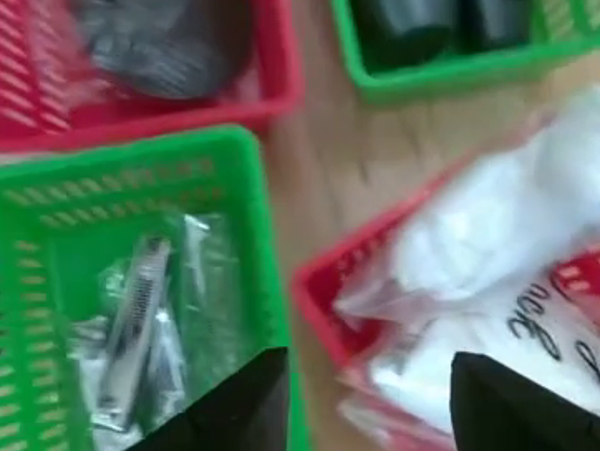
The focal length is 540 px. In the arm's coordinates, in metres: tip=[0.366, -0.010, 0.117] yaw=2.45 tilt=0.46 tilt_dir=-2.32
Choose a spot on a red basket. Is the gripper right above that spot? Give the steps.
Red basket: at (55, 106)
Going straight down, the gripper lands at: (344, 354)
Error right in the image ≈ -0.118 m
Error up in the image ≈ 0.101 m
Image right, in the arm's axes = (cos(yaw), sin(yaw)) = (cos(2.45), sin(2.45)) = (-0.770, 0.638)
Image up, in the arm's axes = (-sin(yaw), cos(yaw)) = (-0.638, -0.770)
Move = error right × image right + error up × image up = -0.118 × (-0.770, 0.638) + 0.101 × (-0.638, -0.770) = (0.026, -0.153) m
Target = tip + move = (0.366, -0.010) + (0.026, -0.153) = (0.392, -0.163) m
Distance to move = √(0.026² + (-0.153)²) = 0.155 m
Lined up (within 0.02 m)? 0.155 ≥ 0.02, so no
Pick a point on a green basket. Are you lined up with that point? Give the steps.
Green basket: at (37, 221)
Going straight down, the gripper lands at: (344, 354)
Error right in the image ≈ -0.121 m
Error up in the image ≈ 0.053 m
Image right, in the arm's axes = (cos(yaw), sin(yaw)) = (cos(2.45), sin(2.45)) = (-0.770, 0.638)
Image up, in the arm's axes = (-sin(yaw), cos(yaw)) = (-0.638, -0.770)
Move = error right × image right + error up × image up = -0.121 × (-0.770, 0.638) + 0.053 × (-0.638, -0.770) = (0.059, -0.118) m
Target = tip + move = (0.366, -0.010) + (0.059, -0.118) = (0.425, -0.128) m
Distance to move = √(0.059² + (-0.118)²) = 0.132 m
Lined up (within 0.02 m)? 0.132 ≥ 0.02, so no
